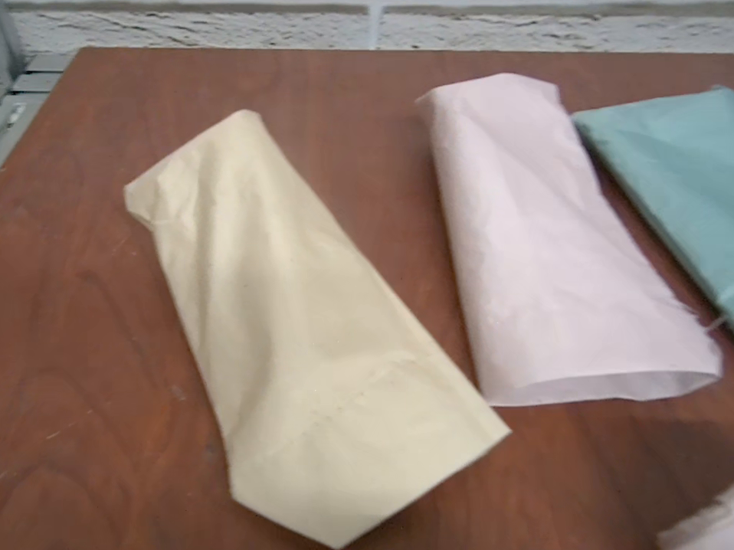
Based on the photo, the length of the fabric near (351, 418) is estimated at 16.1 cm.
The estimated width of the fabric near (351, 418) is 7.5 cm.
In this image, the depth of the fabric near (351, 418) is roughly 16.3 cm.
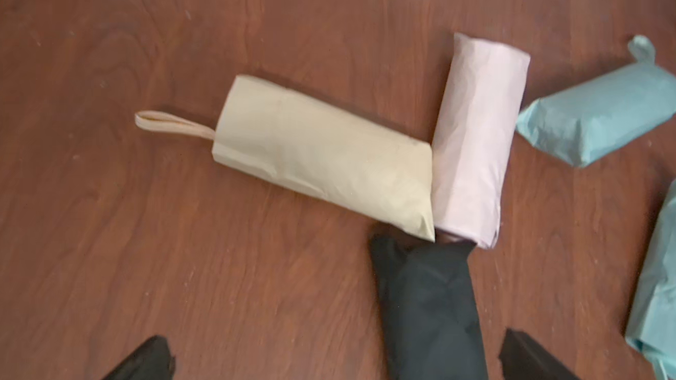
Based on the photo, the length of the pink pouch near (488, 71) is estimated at 16.0 cm.
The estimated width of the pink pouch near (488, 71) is 6.2 cm.
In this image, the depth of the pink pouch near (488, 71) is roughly 29.2 cm.
